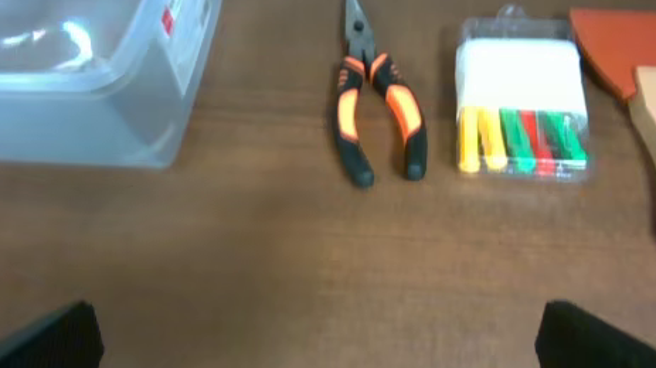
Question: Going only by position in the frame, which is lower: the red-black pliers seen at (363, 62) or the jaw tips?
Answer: The jaw tips.

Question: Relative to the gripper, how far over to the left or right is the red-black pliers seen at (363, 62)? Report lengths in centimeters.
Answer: right 3.3

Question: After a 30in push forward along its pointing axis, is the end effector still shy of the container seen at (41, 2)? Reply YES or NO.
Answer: NO.

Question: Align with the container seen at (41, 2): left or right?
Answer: left

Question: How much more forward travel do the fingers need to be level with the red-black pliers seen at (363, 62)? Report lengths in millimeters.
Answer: 240

